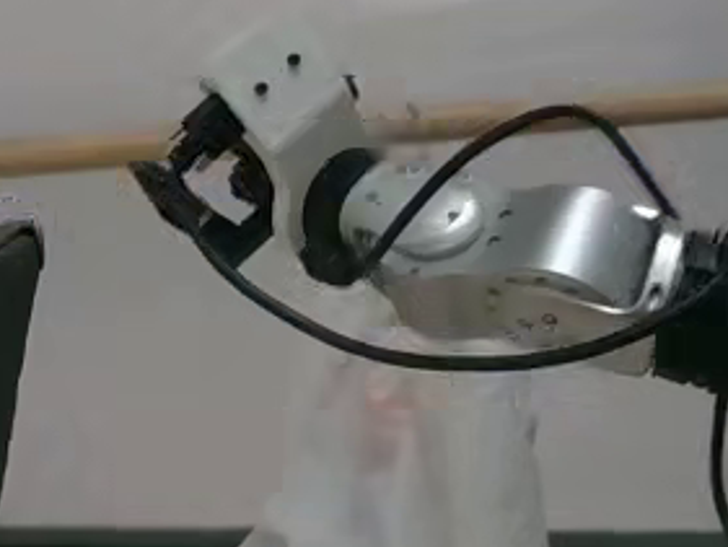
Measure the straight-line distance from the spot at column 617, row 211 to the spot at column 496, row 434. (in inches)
12.9 in

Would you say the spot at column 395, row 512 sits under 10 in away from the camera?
Nope

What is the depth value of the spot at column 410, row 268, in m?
0.398 m

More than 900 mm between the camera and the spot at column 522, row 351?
Nope

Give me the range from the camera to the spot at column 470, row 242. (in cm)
38.7 cm

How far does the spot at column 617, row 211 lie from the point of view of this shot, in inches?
14.9 in

